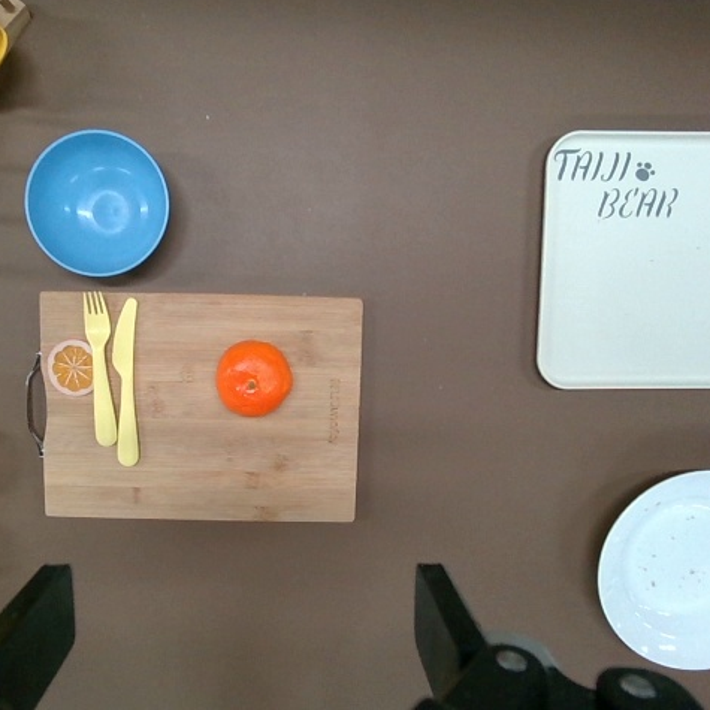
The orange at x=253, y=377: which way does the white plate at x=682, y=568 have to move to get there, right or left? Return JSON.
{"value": "left"}

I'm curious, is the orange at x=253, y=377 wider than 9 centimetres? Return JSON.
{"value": false}

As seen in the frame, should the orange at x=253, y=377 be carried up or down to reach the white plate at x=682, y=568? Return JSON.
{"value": "down"}

